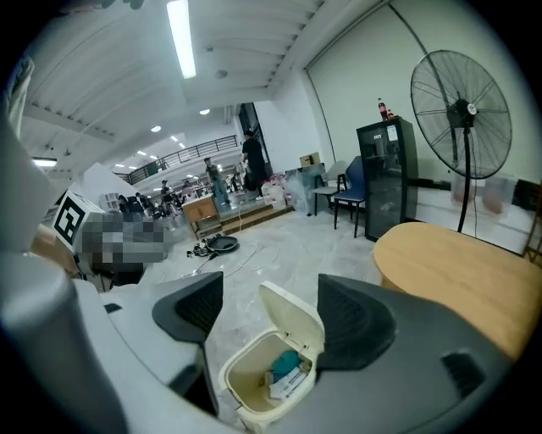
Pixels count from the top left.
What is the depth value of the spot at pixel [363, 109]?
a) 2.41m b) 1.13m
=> b) 1.13m
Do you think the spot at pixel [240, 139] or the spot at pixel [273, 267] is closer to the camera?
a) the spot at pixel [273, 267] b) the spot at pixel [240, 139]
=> a) the spot at pixel [273, 267]
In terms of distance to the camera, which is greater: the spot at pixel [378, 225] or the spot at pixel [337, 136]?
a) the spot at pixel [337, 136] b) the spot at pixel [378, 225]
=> a) the spot at pixel [337, 136]
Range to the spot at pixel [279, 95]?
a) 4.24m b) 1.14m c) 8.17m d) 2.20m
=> d) 2.20m
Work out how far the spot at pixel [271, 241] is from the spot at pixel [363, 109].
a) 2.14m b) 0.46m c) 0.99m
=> a) 2.14m
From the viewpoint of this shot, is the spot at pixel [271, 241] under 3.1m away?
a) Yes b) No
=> a) Yes
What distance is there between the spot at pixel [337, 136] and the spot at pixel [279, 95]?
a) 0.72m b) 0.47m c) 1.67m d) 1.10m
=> c) 1.67m
